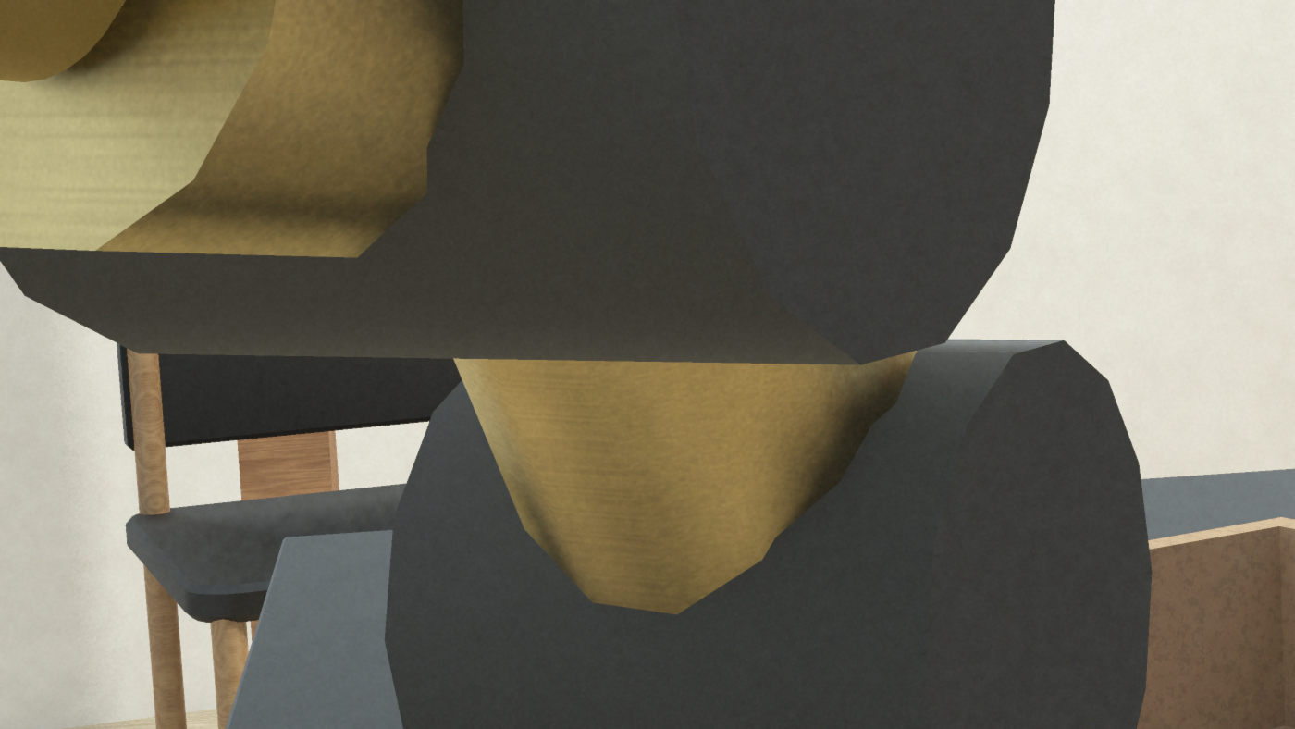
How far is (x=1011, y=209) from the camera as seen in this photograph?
0.350 meters

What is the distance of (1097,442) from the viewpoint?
0.509 metres

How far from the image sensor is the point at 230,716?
1.078 meters

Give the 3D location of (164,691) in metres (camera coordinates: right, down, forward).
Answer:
(-0.443, 0.300, 2.475)

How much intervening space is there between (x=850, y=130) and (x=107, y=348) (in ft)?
10.957

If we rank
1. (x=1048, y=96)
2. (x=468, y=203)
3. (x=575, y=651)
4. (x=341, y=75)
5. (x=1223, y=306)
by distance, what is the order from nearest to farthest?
(x=341, y=75)
(x=468, y=203)
(x=1048, y=96)
(x=575, y=651)
(x=1223, y=306)

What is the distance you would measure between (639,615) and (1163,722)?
1.629ft

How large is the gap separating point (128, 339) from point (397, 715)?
0.709m

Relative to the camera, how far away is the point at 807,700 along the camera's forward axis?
46.0 centimetres

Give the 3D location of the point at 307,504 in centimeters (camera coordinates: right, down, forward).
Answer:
(-31.0, 12.8, 246.4)

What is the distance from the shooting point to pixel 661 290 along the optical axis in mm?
302

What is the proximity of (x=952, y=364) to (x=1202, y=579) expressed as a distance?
1.590ft

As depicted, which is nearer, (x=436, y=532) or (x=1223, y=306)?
(x=436, y=532)

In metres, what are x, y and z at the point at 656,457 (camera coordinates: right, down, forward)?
(0.001, 0.016, 0.455)

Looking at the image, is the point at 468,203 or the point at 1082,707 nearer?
the point at 468,203

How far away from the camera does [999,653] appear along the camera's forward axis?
1.549ft

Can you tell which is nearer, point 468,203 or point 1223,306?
point 468,203

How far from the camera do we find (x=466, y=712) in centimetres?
50.1

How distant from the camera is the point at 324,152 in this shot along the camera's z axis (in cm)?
29.0

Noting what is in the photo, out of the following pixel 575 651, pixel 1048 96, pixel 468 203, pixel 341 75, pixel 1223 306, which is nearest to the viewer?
pixel 341 75

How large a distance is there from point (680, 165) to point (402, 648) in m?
0.235

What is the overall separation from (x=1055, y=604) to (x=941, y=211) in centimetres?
17.7

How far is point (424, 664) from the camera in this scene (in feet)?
1.648
